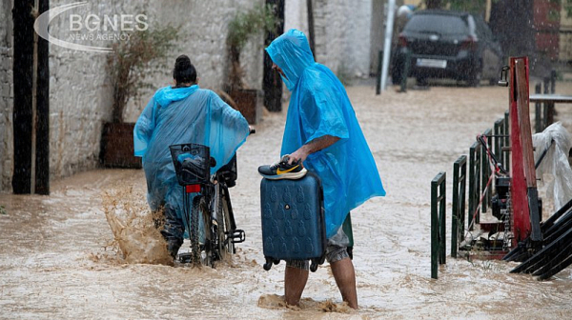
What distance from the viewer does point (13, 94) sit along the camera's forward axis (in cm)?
1702

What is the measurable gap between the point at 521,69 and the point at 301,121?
10.6ft

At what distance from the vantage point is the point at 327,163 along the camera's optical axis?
986cm

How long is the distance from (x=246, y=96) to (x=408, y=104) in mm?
6334

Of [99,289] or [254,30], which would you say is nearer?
[99,289]

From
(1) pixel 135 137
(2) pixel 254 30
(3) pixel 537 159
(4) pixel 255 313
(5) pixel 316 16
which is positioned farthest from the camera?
(5) pixel 316 16

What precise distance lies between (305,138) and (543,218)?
6953 millimetres

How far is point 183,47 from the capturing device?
2597 centimetres

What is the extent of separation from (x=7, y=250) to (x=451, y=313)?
12.6ft

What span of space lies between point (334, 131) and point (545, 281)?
257 centimetres

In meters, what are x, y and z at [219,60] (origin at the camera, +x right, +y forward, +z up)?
(-0.98, 29.72, 1.47)

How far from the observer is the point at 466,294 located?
11000mm

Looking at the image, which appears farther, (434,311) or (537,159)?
(537,159)

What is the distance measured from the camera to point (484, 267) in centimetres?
1235

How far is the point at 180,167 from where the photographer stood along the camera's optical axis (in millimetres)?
11508

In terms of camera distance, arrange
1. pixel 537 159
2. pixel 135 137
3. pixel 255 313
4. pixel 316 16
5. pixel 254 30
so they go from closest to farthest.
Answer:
pixel 255 313, pixel 135 137, pixel 537 159, pixel 254 30, pixel 316 16

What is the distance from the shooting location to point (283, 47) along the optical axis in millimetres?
10031

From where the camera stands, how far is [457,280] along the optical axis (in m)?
11.8

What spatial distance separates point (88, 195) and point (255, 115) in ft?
37.2

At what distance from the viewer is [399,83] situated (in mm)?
39500

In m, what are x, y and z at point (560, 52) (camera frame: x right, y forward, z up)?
(6.93, 50.94, 2.71)

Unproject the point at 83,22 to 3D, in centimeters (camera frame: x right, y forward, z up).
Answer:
(-199, 1980, 135)
